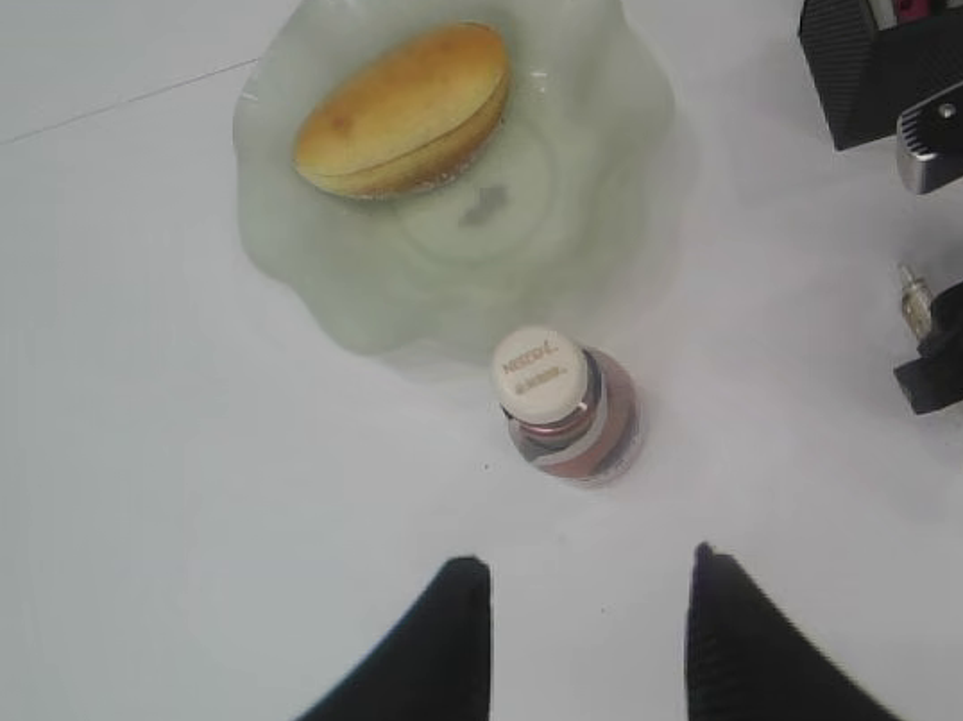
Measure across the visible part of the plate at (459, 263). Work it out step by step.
Real size ≈ 20.4 cm
Edges: (238, 173), (647, 173)
Size in pixels = 647 - 238 = 409 px
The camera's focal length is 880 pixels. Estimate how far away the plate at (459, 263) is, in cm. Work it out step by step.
Depth = focal length * real size / size in pixels = 880 * 20.4 / 409 = 43.9 cm
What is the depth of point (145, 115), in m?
0.52
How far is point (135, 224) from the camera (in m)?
0.51
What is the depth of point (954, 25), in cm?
35.7
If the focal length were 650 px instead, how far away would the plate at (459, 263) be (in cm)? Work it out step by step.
Depth = focal length * real size / size in pixels = 650 * 20.4 / 409 = 32.4 cm
